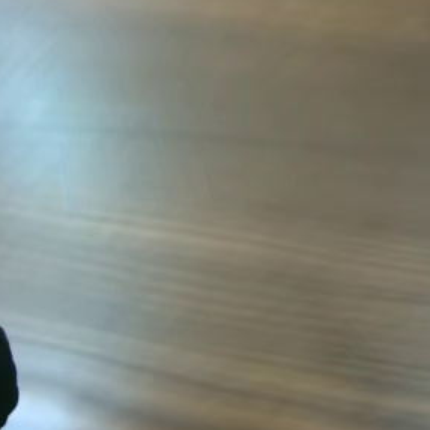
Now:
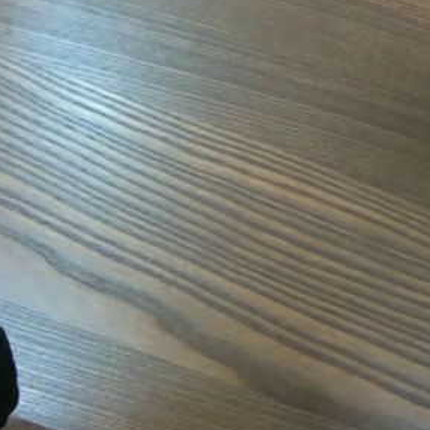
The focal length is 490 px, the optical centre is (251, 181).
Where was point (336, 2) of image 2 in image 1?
[192, 32]
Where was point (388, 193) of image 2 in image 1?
[285, 218]
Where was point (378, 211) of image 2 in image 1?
[278, 239]
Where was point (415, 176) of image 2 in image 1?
[309, 195]
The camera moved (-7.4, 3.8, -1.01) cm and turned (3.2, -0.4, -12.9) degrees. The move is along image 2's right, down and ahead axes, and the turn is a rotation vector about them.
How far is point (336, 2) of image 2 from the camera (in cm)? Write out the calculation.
In image 1: (192, 32)
Lens distortion: small
Without the rotation = (192, 32) rotated by (-3.2, 0.4, 12.9) degrees = (227, 52)
Parallax in x = 227 − 336 = -109 px
Pixels from centre = 227 − 251 = -24 px
Depth = (focal length × move right − pixels from centre × move ahead) ÷ parallax = (490 × (-7.4) − (-24) × (-1.01)) ÷ (-109) = (-3626 − 24.24) ÷ (-109) = -3650.24 ÷ (-109) = 33.5 cm
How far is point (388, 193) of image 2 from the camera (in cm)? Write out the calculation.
In image 1: (285, 218)
Lens distortion: small
Without the rotation = (285, 218) rotated by (-3.2, 0.4, 12.9) degrees = (276, 253)
Parallax in x = 276 − 388 = -112 px
Pixels from centre = 276 − 251 = 25 px
Depth = (focal length × move right − pixels from centre × move ahead) ÷ parallax = (490 × (-7.4) − 25 × (-1.01)) ÷ (-112) = (-3626 − (-25.25)) ÷ (-112) = -3600.75 ÷ (-112) = 32.1 cm
